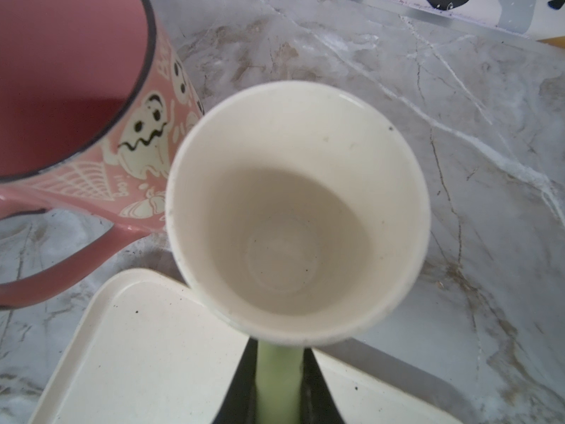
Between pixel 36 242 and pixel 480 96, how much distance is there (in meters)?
0.383

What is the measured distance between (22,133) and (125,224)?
5.7 centimetres

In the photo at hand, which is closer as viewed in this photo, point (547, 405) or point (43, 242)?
point (547, 405)

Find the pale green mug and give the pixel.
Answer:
[296,205]

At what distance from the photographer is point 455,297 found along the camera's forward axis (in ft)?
0.564

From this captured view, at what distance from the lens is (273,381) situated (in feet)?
0.227

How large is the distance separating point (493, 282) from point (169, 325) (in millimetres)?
233

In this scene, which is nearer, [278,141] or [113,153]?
[113,153]

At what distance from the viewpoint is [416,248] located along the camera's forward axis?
0.069m

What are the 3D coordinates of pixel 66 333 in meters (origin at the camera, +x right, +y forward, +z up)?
(-0.158, 0.171, -0.083)

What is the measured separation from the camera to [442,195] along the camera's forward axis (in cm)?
18.8

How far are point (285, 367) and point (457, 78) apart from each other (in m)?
0.255

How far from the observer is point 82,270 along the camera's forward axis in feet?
0.411

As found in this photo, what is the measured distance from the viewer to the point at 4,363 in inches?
6.57

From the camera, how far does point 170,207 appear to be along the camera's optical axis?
6.9cm

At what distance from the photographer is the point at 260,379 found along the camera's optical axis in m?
0.069

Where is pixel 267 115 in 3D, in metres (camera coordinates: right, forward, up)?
(-0.006, 0.092, 0.035)

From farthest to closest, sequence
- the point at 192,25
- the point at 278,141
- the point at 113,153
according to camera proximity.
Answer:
the point at 192,25 → the point at 278,141 → the point at 113,153
